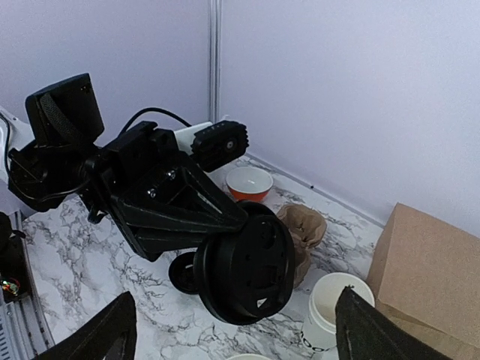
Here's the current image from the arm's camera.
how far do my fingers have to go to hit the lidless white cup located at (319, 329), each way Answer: It's 4.2 inches right, 8.2 inches down and 4.1 inches forward.
